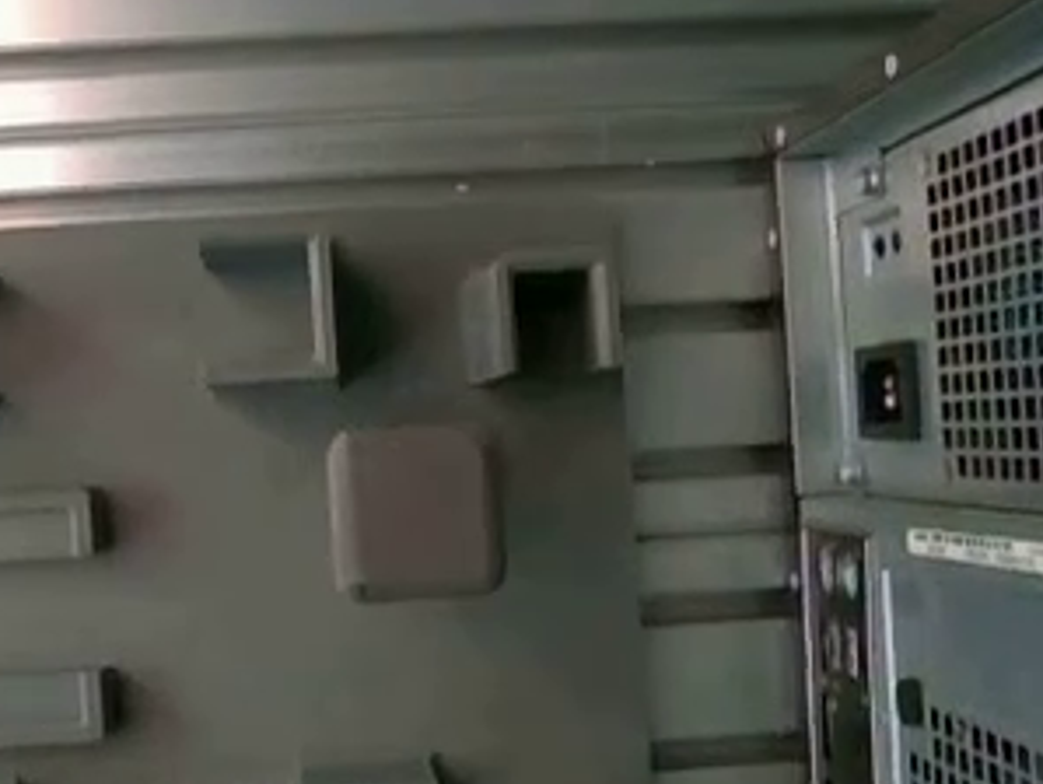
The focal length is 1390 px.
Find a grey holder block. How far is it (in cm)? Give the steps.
Pixel: (537, 309)
Edge pixels: (463, 318), (617, 318)
Span in pixels = 617 - 463 = 154 px
Actual span ≈ 4.0 cm
Depth = focal length · actual span / span in pixels = 1390 · 4.0 / 154 = 36.1 cm
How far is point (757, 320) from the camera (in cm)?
38.5
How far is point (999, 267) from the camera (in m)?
0.28
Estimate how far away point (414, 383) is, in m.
0.37
